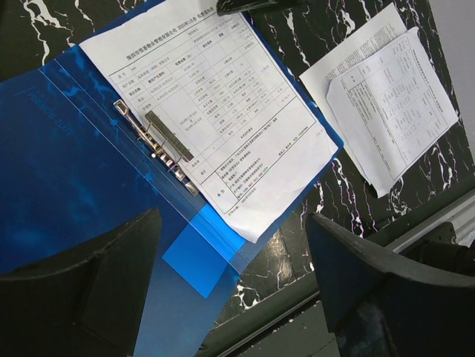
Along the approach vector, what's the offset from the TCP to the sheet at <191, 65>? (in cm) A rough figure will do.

about 26 cm

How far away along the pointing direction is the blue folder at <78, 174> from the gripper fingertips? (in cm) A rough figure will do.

about 11 cm

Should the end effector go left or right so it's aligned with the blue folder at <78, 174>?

left

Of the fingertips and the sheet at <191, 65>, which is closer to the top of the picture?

the sheet at <191, 65>

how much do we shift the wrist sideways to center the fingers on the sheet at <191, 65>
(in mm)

58 mm left

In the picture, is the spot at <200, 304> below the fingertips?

yes

